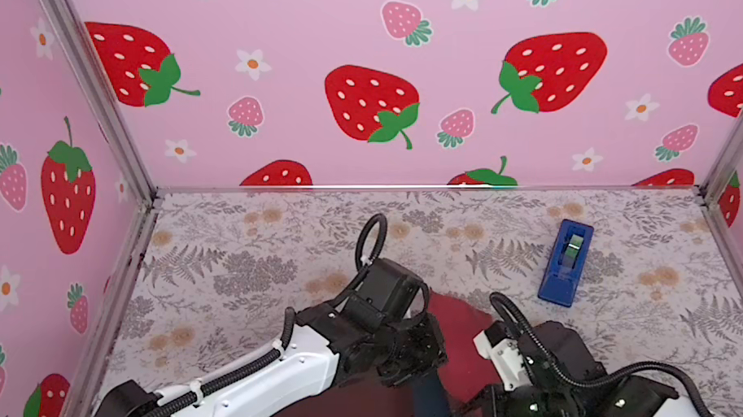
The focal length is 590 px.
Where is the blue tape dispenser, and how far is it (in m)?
(561, 275), 1.020 m
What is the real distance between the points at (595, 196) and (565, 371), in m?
0.70
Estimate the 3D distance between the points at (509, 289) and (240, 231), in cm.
53.4
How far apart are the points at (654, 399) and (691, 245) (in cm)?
66.1
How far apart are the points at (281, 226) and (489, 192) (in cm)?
43.6
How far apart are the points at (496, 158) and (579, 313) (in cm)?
36.7
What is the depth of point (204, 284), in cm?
109.2
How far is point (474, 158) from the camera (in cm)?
122.1
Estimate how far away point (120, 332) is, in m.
1.03
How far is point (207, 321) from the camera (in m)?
1.04
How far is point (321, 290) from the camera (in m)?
1.08
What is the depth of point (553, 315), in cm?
104.7
